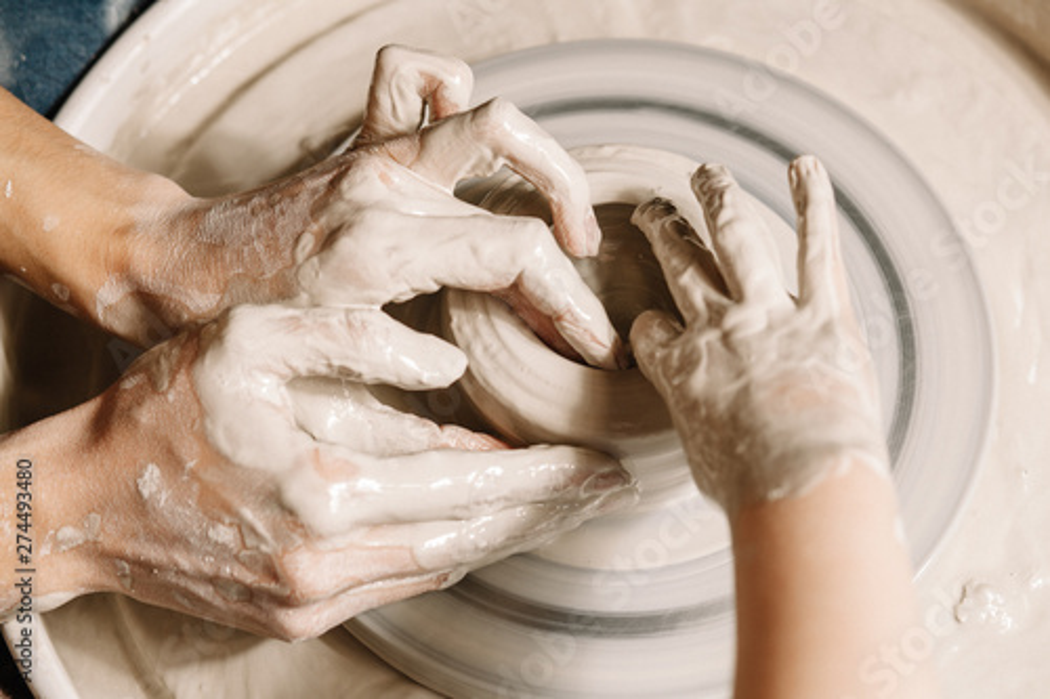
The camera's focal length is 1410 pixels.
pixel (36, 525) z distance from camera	47.4 cm.
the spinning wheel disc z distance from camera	51.9 cm.
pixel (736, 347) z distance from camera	41.9 cm.
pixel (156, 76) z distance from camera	61.3 cm.
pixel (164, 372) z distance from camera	45.7 cm.
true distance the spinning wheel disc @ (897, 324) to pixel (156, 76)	33.1 cm.
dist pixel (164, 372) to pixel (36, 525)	7.2 cm.
